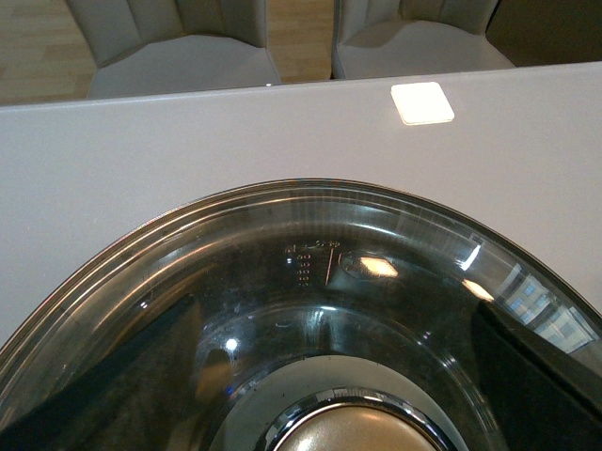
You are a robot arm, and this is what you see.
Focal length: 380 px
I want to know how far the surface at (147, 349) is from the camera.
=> The surface at (147, 349) sits about 76mm away.
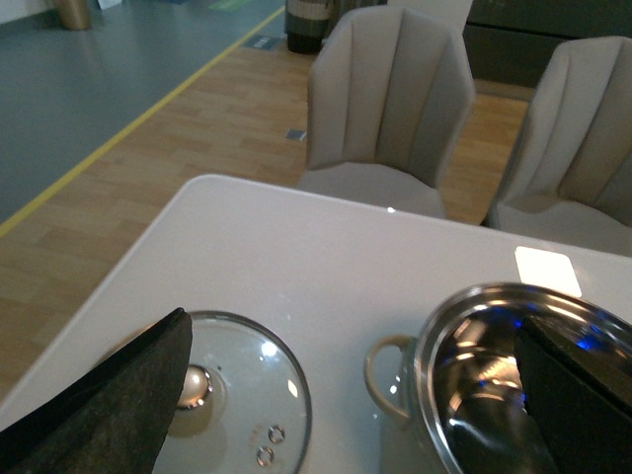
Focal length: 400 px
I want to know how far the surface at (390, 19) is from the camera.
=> The surface at (390, 19) sits about 1141mm away.
